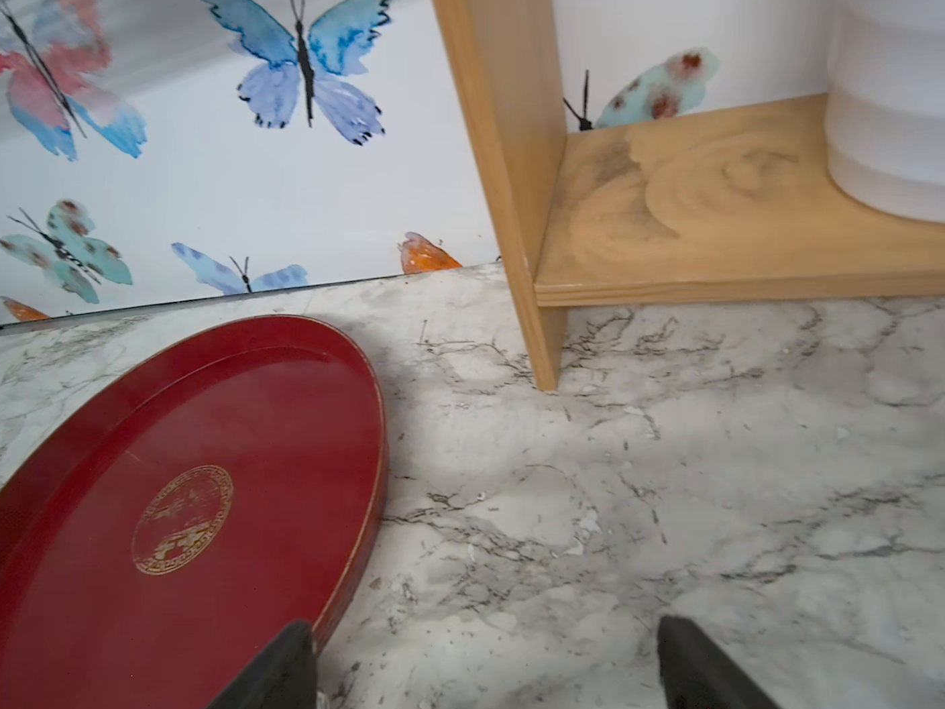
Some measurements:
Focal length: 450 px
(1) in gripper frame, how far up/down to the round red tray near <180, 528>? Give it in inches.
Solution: Move 4.5 inches down.
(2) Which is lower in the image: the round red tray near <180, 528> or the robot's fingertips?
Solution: In the image, the robot's fingertips appear lower than the round red tray near <180, 528>.
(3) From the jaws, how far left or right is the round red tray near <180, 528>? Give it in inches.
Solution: Best guess: 7.6 inches left.
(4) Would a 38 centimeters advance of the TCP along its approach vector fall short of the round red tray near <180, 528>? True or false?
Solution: false
